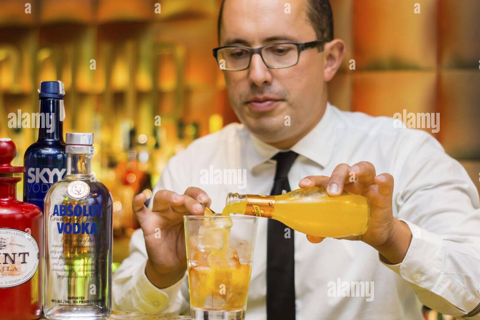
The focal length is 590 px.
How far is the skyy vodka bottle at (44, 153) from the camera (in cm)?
106.8
